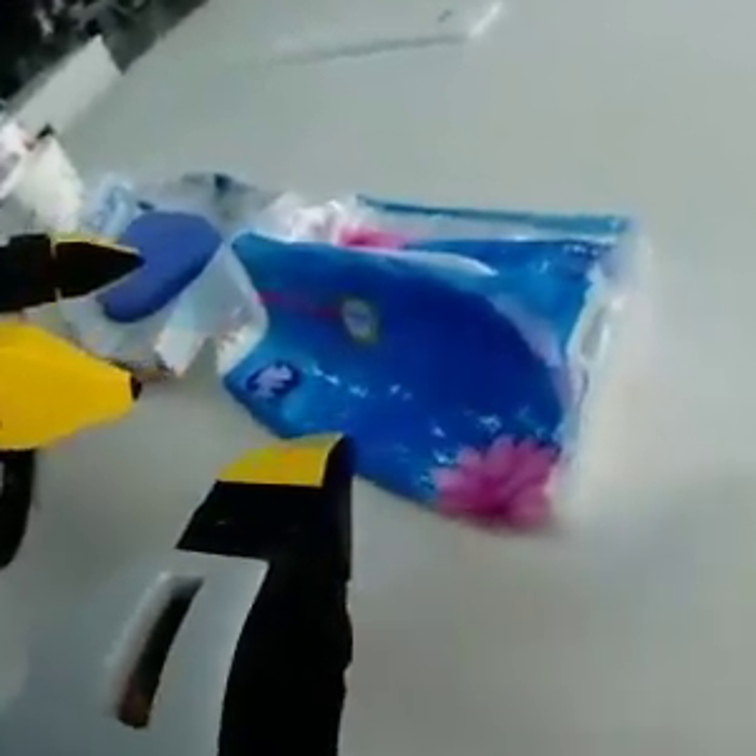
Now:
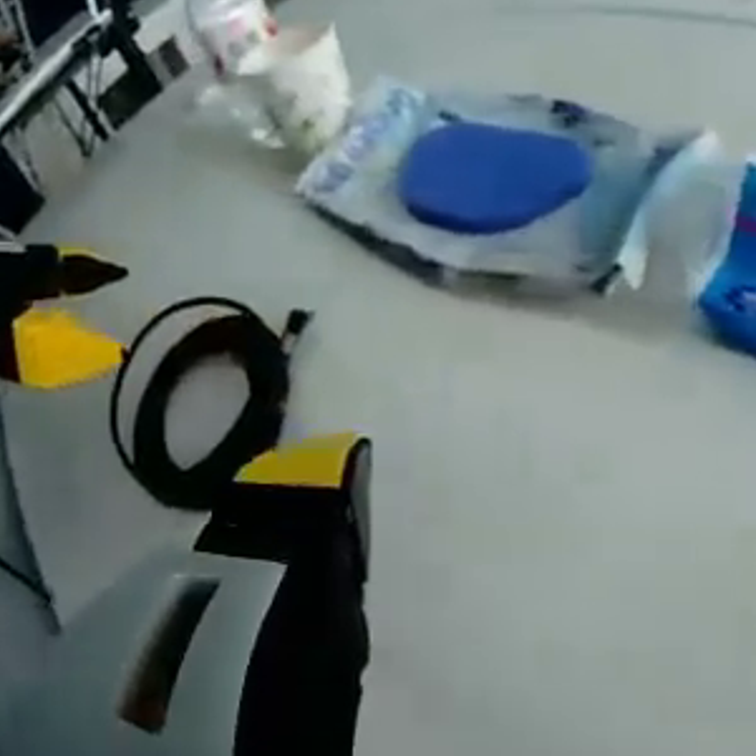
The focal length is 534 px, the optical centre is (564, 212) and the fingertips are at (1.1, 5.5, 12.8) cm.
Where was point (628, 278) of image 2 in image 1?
[172, 363]
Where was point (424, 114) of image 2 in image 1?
[132, 206]
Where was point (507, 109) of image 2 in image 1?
[183, 192]
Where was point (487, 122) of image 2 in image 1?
[165, 208]
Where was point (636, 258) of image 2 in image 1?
[179, 341]
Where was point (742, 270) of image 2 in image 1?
[278, 344]
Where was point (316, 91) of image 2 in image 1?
[50, 203]
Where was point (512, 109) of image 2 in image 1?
[186, 191]
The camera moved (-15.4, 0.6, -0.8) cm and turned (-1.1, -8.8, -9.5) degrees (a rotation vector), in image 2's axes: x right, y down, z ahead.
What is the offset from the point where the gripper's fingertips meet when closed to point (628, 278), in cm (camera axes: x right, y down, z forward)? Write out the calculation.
Match in image 1: (172, 363)
Lens distortion: too large to triangulate
Estimated depth ~ 18.7 cm
Right of the camera = (x - centre x) * depth / focal length = (628 - 564) * 18.7 / 534 = 2.2 cm
Down from the camera = (y - centre y) * depth / focal length = (278 - 212) * 18.7 / 534 = 2.3 cm
Offset = (right, down, depth) - fingertips = (2.2, 2.3, 18.7) - (1.1, 5.5, 12.8) = (1.1, -3.2, 5.9) cm
If I closed now, would that point be between the fingertips? no
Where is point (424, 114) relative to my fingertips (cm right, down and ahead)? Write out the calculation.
Match in image 1: (132, 206)
Lens distortion: too large to triangulate
Estimated depth ~ 32.2 cm
Right of the camera ~ -8.8 cm
Down from the camera ~ -6.1 cm
Offset = (right, down, depth) - fingertips = (-8.8, -6.1, 32.2) - (1.1, 5.5, 12.8) = (-9.9, -11.6, 19.4) cm
If I closed now, would that point be between the fingertips? no
